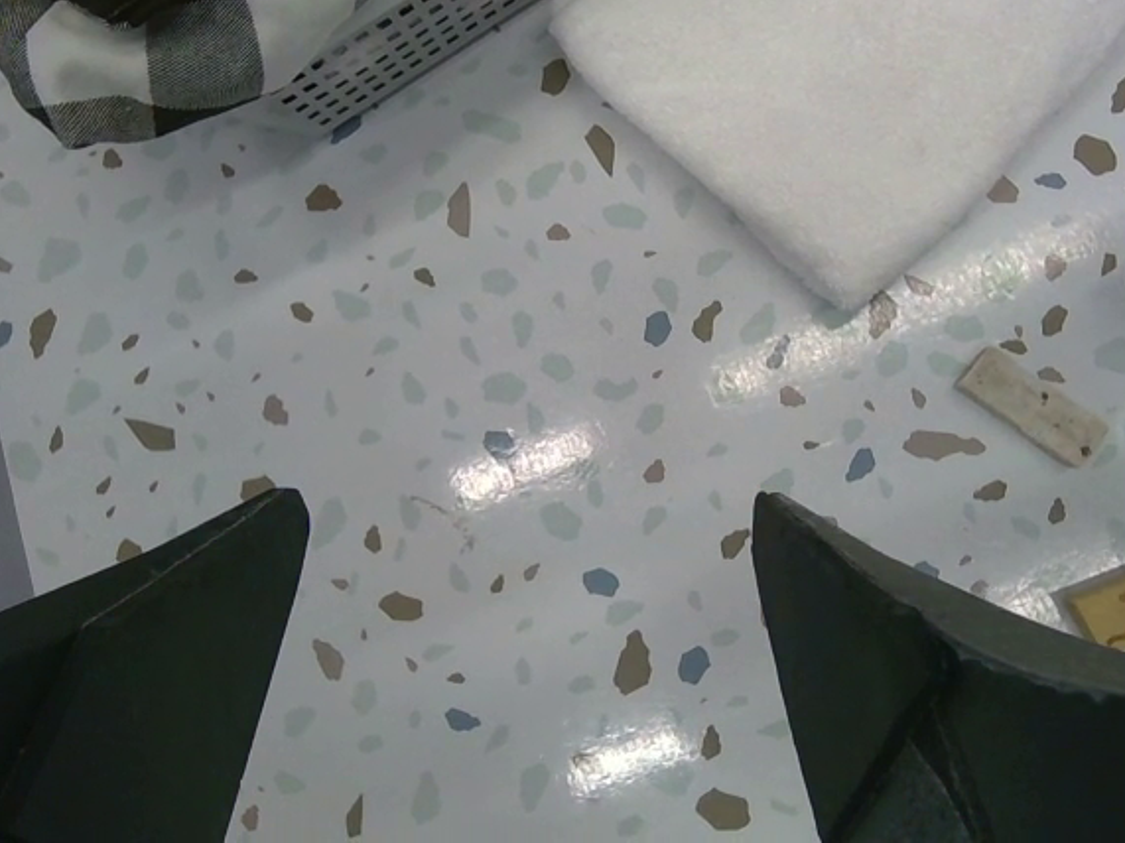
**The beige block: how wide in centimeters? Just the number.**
2.3

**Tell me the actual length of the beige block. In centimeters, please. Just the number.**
5.6

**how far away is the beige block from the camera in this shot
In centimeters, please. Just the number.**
30.1

